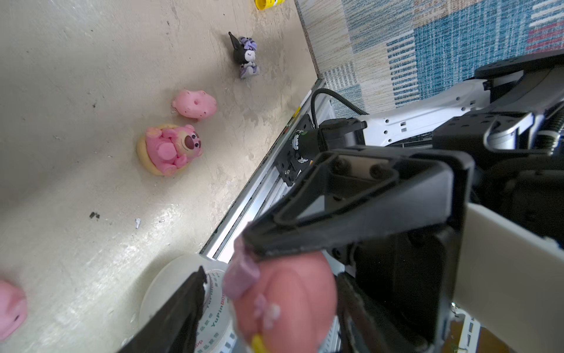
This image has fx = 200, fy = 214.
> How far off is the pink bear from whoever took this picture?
approximately 20.4 centimeters
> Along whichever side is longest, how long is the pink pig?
approximately 5.1 centimeters
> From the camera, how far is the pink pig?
approximately 24.1 centimeters
